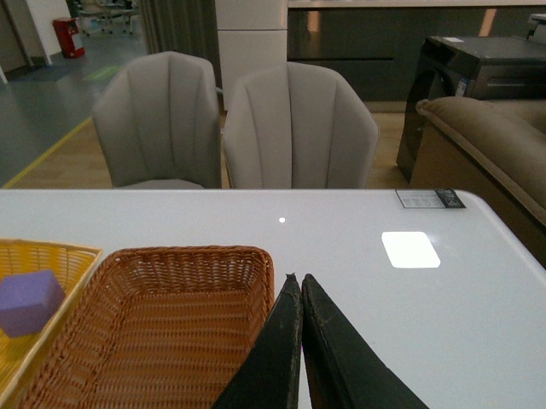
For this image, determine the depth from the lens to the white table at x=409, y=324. 19.5 inches
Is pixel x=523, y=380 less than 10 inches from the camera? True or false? False
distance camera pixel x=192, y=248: 19.7 inches
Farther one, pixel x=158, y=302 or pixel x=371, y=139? Pixel x=371, y=139
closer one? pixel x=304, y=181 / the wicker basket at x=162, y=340 The wicker basket at x=162, y=340
